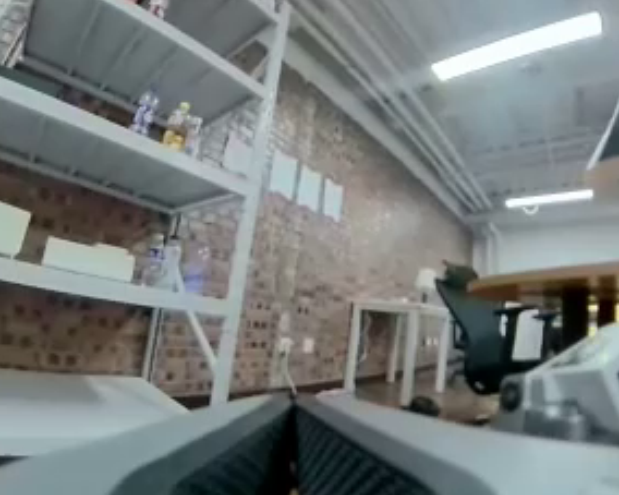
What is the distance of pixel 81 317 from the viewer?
1.087 metres

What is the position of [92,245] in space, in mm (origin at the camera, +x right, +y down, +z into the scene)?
(-848, -4, 1126)

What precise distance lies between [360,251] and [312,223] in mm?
600

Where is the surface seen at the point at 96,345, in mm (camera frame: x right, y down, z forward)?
(-837, 402, 1124)

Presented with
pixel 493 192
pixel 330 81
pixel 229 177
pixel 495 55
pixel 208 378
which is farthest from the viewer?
pixel 493 192

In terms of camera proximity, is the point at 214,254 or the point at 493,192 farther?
the point at 493,192

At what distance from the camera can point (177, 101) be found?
1184 mm

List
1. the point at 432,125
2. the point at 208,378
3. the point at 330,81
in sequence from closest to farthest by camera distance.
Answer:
1. the point at 208,378
2. the point at 330,81
3. the point at 432,125

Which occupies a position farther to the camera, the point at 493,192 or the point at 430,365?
the point at 493,192

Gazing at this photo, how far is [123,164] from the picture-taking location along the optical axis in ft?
3.053

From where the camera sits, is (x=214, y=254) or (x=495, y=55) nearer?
(x=214, y=254)

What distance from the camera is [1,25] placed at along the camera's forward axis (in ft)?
2.580

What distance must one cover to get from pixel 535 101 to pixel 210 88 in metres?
3.221

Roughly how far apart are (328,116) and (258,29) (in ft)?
4.034

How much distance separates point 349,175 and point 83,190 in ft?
6.269

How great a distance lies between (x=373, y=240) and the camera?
2.763 m

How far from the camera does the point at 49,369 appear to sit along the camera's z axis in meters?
0.972

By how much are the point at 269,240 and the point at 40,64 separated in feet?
4.627

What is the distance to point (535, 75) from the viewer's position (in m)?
2.477

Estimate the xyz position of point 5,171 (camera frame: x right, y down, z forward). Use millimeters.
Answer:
(-1080, -271, 871)

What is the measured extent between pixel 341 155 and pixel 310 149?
0.357 m

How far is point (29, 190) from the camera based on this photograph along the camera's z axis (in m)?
0.942

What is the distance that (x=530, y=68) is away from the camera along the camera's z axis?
241.6cm
